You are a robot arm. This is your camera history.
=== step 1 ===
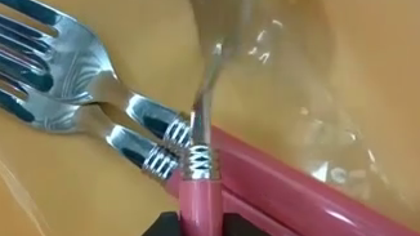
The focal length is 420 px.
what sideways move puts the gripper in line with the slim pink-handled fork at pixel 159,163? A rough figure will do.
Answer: Left by 1 cm
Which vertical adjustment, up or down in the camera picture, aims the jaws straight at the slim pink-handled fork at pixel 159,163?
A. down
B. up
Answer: B
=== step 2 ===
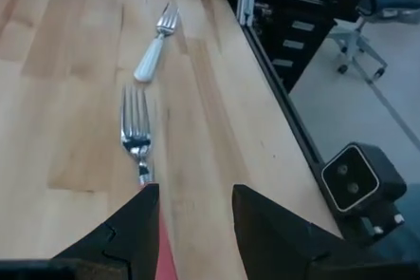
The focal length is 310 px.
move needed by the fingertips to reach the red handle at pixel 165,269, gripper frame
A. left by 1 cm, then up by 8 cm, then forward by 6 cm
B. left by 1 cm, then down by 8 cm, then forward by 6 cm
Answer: B
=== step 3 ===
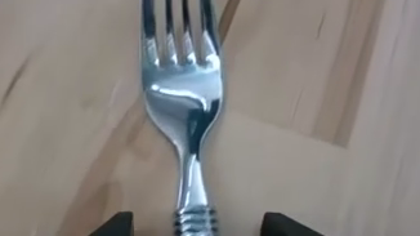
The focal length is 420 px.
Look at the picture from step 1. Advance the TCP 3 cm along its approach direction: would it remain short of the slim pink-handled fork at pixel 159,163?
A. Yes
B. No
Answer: B
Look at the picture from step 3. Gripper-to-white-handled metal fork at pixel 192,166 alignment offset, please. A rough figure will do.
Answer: Left by 0 cm, then up by 2 cm
